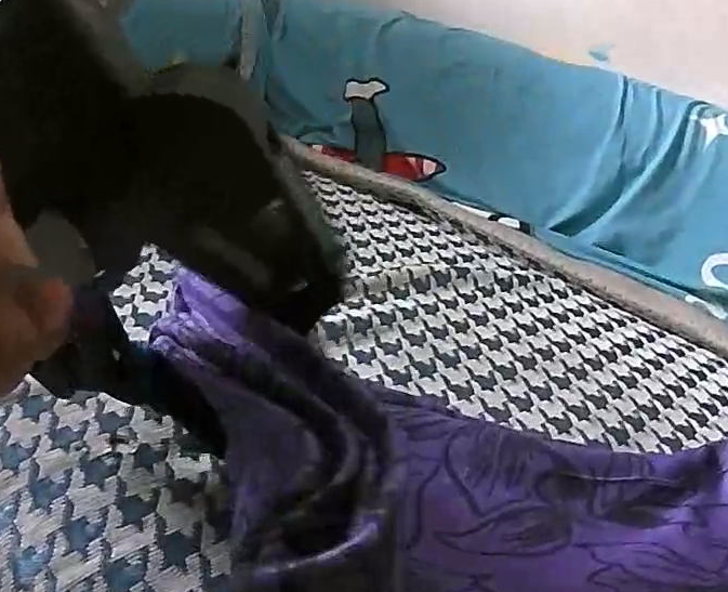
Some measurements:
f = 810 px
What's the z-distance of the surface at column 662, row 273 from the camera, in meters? The surface at column 662, row 273 sits about 0.624 m away.
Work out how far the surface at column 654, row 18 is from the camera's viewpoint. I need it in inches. Its depth is about 28.3 in.
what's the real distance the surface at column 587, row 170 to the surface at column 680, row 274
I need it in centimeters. 12.1 cm or so.
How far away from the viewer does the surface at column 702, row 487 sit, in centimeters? Depth: 33.1 cm.
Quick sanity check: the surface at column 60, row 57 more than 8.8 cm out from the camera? Yes
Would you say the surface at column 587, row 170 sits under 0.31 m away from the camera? No
